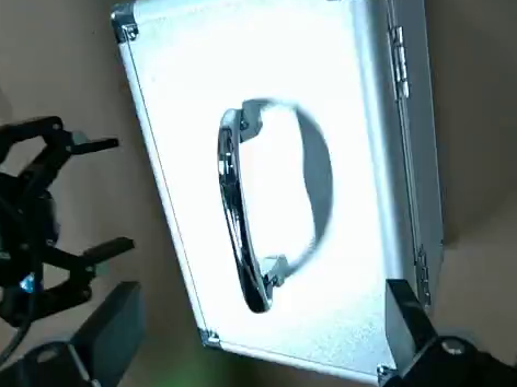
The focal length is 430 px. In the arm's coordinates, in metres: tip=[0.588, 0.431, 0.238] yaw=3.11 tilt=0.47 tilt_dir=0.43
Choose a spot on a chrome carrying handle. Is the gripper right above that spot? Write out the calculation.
Chrome carrying handle: pixel (241, 126)
Going straight down, the gripper lands at: (338, 194)
Error right in the picture ≈ -0.051 m
Error up in the picture ≈ 0.034 m
Picture right, in the arm's axes = (cos(yaw), sin(yaw)) = (cos(3.11), sin(3.11)) = (-1.000, 0.032)
Picture up, in the arm's axes = (-sin(yaw), cos(yaw)) = (-0.032, -1.000)
Move = error right · picture right + error up · picture up = -0.051 · (-1.000, 0.032) + 0.034 · (-0.032, -1.000) = (0.050, -0.036) m
Goal = tip + move = (0.588, 0.431) + (0.050, -0.036) = (0.638, 0.395) m
Length of the move = √(0.050² + (-0.036)²) = 0.062 m
Lined up (within 0.02 m)? 0.062 ≥ 0.02, so no
